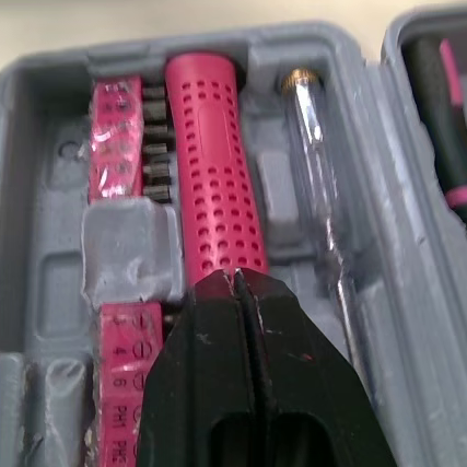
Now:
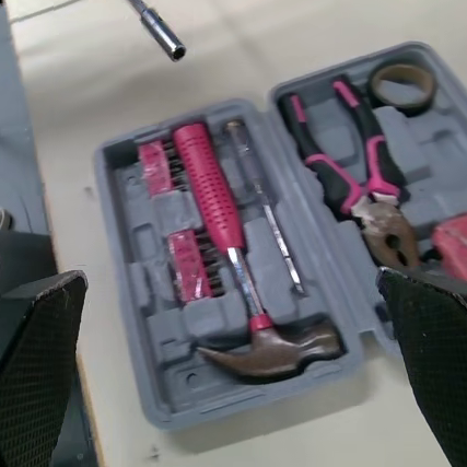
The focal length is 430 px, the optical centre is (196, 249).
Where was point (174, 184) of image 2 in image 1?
[145, 181]
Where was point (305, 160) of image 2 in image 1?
[450, 194]
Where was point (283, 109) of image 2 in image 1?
[413, 68]
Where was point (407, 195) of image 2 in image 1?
out of view
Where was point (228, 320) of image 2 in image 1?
out of view
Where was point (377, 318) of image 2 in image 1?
out of view
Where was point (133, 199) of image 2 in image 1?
[61, 191]
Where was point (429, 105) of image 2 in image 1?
out of view
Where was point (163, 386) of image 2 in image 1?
out of view
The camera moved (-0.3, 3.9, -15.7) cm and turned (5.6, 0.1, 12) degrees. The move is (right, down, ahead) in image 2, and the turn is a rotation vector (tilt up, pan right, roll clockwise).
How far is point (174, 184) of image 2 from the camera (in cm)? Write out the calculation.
Match in image 1: (145, 181)
Lens distortion: small
Corrected for the turn = (145, 181) rotated by (-5.6, -0.1, -12) degrees = (136, 235)
Parallax in y = 235 − 184 = 51 px
Pixels from centre = 235 − 249 = -14 px
Depth = (focal length × move down − pixels from centre × move ahead) / parallax = (430 × 3.9 − (-14) × (-15.7)) / 51 = (1677 − 219.8) / 51 = 1457.2 / 51 = 28.6 cm
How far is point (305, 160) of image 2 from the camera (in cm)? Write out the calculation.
Match in image 1: (450, 194)
Lens distortion: small
Corrected for the turn = (450, 194) rotated by (-5.6, -0.1, -12) degrees = (433, 185)
Parallax in x = 433 − 305 = 128 px
Pixels from centre = 433 − 196 = 237 px
Depth = (focal length × move right − pixels from centre × move ahead) / parallax = (430 × (-0.3) − 237 × (-15.7)) / 128 = (-129 − (-3720.9)) / 128 = 3591.9 / 128 = 28.1 cm
